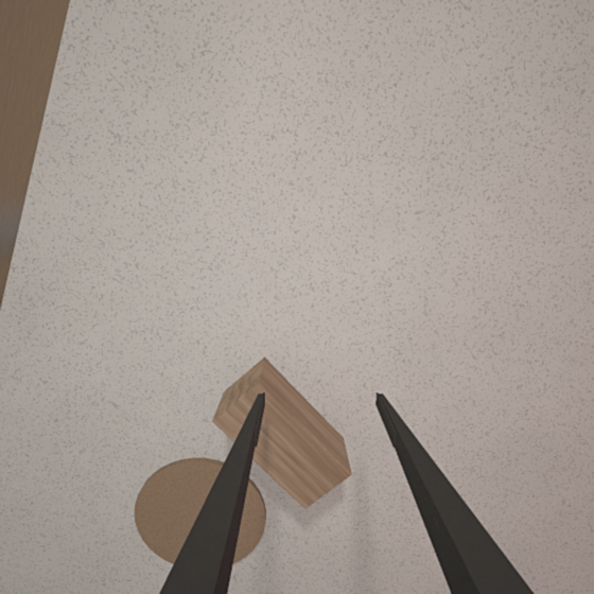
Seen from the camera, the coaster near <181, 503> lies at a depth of 248mm.
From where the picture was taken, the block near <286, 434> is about 199mm away.
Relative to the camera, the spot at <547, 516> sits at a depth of 259mm.
